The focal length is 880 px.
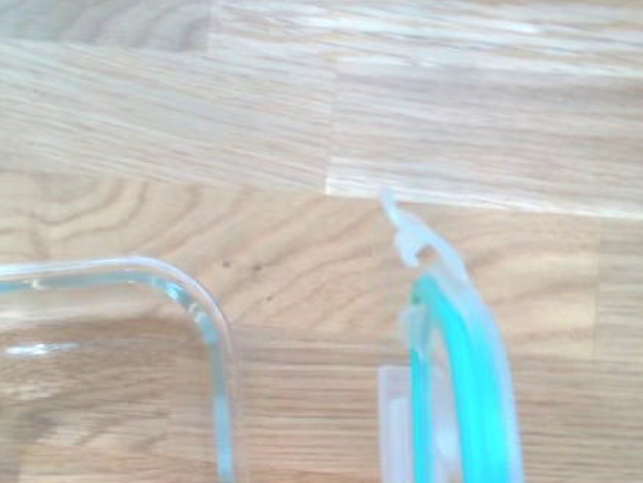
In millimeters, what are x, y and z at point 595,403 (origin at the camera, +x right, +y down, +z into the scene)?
(96, 57, 317)

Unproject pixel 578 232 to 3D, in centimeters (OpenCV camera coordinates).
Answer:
(9.2, -0.3, 32.2)

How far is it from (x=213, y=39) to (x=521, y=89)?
0.117 m

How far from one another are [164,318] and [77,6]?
126mm

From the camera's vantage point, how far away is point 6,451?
1.079ft

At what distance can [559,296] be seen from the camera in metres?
0.321

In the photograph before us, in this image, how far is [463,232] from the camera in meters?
0.325

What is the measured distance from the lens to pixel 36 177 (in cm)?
33.7

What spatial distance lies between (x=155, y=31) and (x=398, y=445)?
179mm

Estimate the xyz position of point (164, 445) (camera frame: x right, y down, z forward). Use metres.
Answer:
(-0.058, 0.075, 0.325)

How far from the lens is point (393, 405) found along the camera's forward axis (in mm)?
319

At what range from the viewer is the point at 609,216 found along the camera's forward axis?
12.67 inches

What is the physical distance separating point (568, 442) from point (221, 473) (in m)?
0.124

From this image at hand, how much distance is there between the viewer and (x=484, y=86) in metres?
0.328

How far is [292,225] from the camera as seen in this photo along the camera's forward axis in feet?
1.079

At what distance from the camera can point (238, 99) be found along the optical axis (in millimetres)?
334

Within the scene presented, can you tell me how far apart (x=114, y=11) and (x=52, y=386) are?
14.5cm
